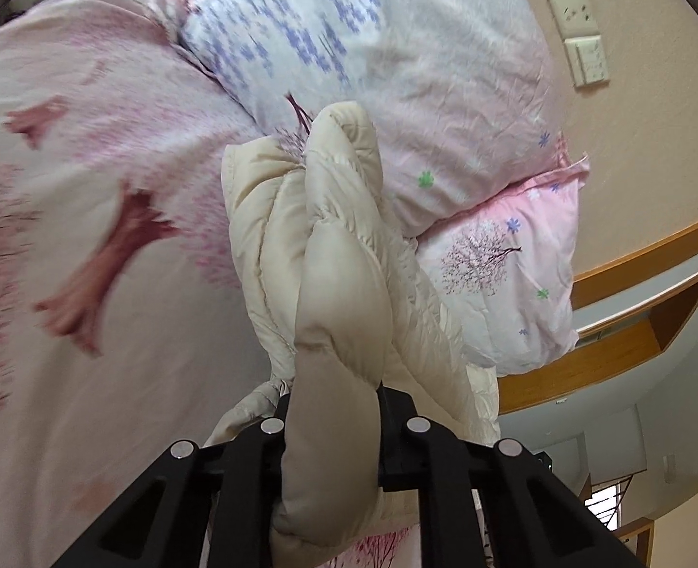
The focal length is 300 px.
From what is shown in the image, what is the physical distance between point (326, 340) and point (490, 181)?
1.267ft

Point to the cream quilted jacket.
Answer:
(320, 250)

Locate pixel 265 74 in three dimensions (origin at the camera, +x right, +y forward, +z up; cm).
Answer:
(-7.5, 21.5, 19.2)

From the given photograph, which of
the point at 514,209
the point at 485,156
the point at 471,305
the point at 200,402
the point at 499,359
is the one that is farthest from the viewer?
the point at 499,359

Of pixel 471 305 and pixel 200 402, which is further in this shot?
pixel 471 305

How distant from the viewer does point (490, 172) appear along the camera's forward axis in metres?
0.345

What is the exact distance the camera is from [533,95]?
0.856 ft

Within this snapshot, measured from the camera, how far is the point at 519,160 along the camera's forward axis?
337 mm

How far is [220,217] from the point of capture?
7.58 inches

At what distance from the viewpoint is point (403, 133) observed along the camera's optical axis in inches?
10.98

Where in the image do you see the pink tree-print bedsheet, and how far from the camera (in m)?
(107, 366), 0.094 m

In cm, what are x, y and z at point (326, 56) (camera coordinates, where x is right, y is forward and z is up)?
(-1.9, 21.3, 20.8)

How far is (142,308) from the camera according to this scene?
120mm

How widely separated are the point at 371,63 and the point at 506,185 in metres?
0.286

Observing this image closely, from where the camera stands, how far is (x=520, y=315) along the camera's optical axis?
487 millimetres

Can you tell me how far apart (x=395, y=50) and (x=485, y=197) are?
25.6cm

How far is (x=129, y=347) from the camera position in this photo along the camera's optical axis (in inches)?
4.22

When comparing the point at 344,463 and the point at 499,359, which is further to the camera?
the point at 499,359

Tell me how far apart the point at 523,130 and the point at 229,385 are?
0.415 metres
